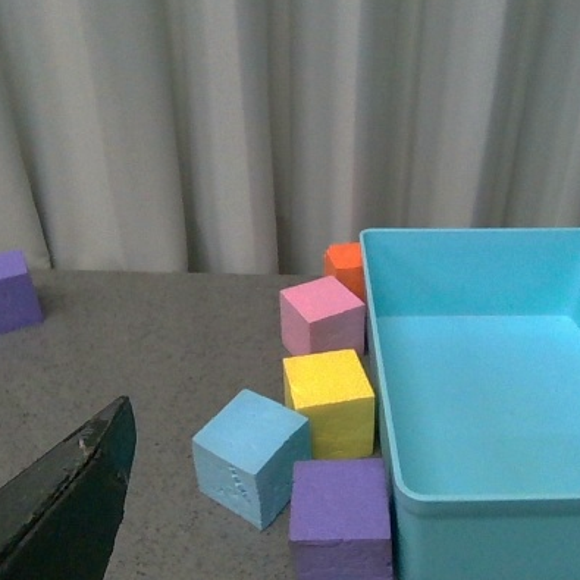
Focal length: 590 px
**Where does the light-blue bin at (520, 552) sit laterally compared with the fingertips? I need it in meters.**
0.110m to the right

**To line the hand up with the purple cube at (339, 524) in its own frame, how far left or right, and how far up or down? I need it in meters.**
0.006m to the right, 0.223m down

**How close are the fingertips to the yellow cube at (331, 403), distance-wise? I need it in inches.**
13.2in

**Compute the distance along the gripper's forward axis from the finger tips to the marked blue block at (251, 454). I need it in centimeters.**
20.5cm

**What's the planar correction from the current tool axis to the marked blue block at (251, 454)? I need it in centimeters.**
5.1cm to the left, 22.7cm down

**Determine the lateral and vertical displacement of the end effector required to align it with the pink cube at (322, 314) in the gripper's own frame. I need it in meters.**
0.003m to the left, 0.219m down

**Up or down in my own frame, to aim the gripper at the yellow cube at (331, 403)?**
Down

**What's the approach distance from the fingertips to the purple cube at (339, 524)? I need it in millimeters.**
147mm

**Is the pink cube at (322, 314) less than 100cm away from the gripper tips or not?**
Yes

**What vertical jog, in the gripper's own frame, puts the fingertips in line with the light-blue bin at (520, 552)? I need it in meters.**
0.234m down

